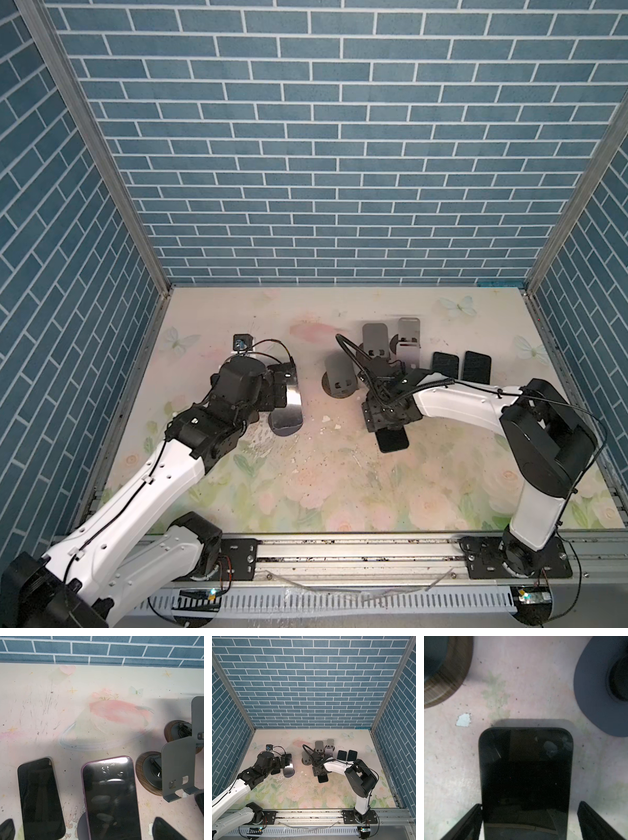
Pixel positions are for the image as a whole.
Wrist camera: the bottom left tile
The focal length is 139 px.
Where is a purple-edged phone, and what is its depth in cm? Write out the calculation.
Location: (110, 801)
Edges: (86, 810), (137, 805)
Apparent span = √((137 − 86)² + (810 − 805)²) = 51 px
Physical span ≈ 7.0 cm
Distance from the camera = focal length × physical span / apparent span = 139 × 7.0 / 51 = 19.1 cm
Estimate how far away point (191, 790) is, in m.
0.258
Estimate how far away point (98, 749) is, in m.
0.335
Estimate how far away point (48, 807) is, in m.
0.269
